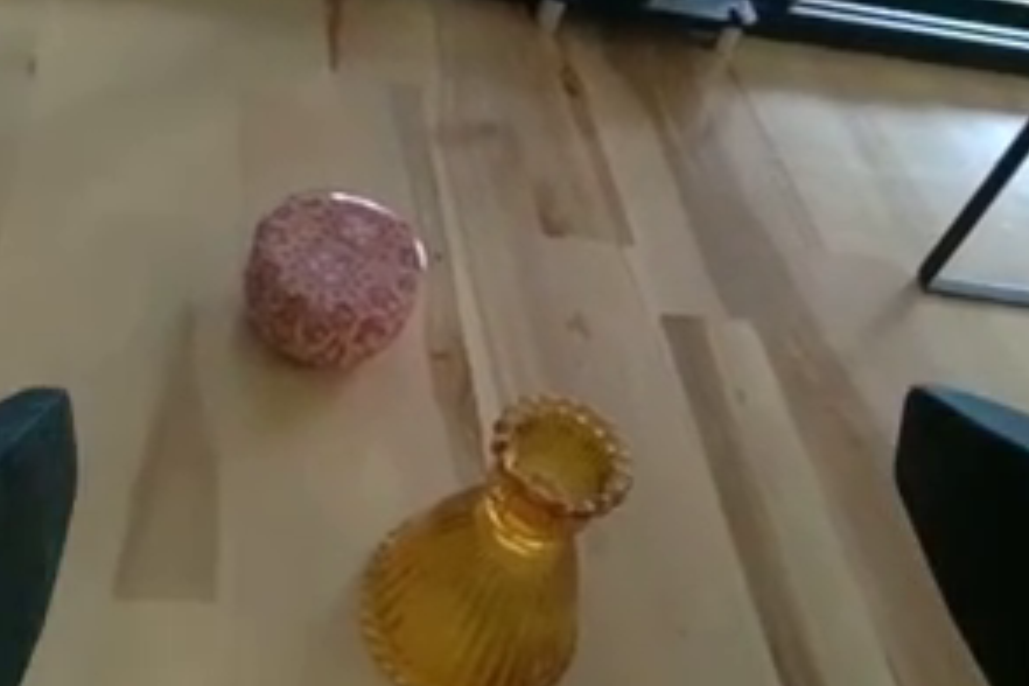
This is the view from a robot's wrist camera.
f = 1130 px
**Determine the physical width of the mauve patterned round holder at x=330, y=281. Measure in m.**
Approximately 0.061 m

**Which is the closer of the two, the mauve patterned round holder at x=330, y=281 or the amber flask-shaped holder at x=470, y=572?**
The amber flask-shaped holder

